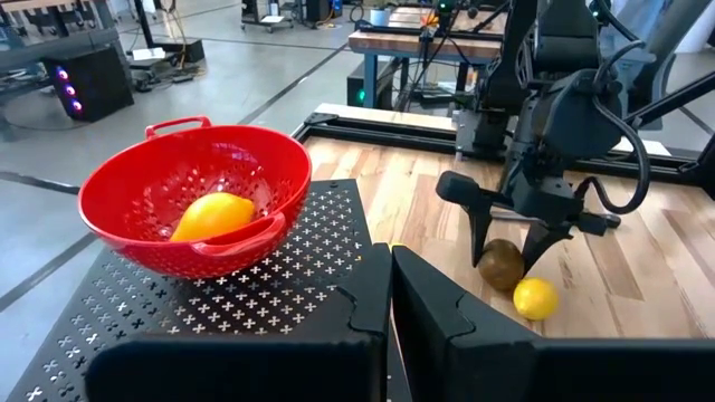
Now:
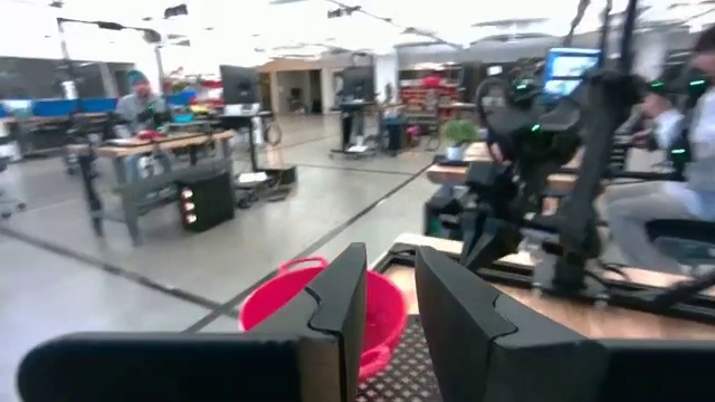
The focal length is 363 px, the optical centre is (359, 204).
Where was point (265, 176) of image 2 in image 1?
[164, 53]
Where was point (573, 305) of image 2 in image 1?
[490, 166]
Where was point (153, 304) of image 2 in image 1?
[50, 206]
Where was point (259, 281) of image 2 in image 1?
hidden
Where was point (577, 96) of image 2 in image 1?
out of view
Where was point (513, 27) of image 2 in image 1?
out of view
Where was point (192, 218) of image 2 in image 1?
[77, 105]
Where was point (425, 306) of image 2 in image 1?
on the gripper
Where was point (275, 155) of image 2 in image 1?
[173, 27]
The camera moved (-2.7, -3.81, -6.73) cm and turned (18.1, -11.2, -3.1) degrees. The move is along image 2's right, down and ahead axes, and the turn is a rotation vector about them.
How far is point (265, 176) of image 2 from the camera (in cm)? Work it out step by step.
Match in image 1: (164, 53)
Lens distortion: small
Corrected for the turn = (164, 53) rotated by (-18.1, 11.2, 3.1) degrees = (263, 175)
Shift in x = 263 - 265 = -2 px, too small to triangulate
Depth by eye ≈ 472.0 cm
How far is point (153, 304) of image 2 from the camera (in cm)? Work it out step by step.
Match in image 1: (50, 206)
Lens distortion: small
Corrected for the turn = (50, 206) rotated by (-18.1, 11.2, 3.1) degrees = (144, 303)
Shift in x = 144 - 153 = -9 px, too small to triangulate
Depth by eye ≈ 234.2 cm
